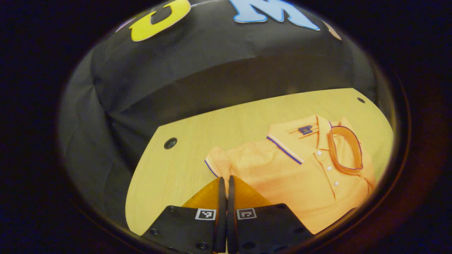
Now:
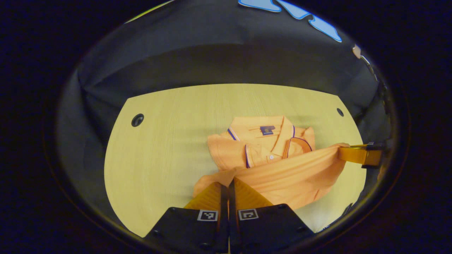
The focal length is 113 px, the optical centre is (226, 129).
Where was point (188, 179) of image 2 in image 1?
hidden
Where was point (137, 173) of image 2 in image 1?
[159, 194]
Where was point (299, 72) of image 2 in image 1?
[312, 72]
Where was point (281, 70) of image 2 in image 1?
[297, 76]
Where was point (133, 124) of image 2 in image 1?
[166, 147]
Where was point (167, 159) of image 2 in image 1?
[199, 178]
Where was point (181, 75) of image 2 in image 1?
[210, 96]
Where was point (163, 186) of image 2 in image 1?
hidden
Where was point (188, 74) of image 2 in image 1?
[216, 94]
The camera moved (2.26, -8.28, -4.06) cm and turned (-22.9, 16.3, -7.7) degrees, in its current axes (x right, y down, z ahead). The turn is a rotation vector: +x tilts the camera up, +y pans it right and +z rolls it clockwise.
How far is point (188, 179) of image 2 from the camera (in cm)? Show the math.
Match in image 1: hidden, so can't triangulate
Depth by eye ≈ 26.2 cm
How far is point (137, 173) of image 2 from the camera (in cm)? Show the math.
Match in image 1: (159, 194)
Lens distortion: too large to triangulate
Depth by eye ≈ 26.2 cm
